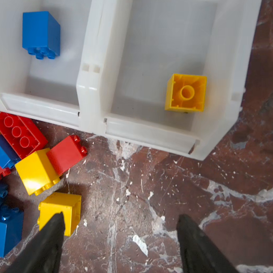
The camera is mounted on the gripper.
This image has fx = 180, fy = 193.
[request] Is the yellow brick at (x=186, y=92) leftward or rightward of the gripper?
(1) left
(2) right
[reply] (2)
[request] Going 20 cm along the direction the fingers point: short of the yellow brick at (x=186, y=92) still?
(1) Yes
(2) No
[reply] (2)
